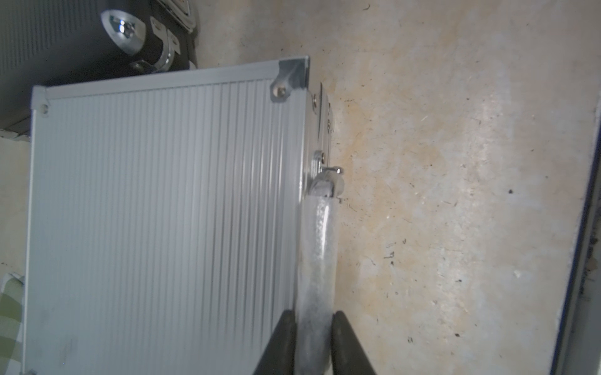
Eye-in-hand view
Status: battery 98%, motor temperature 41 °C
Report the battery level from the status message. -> 98%
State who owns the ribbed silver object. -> Can't tell from the photo
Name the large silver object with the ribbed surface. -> A hard carrying case
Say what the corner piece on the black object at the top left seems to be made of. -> Shiny metal
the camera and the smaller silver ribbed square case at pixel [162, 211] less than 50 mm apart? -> No.
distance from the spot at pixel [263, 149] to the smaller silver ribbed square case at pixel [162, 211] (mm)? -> 65
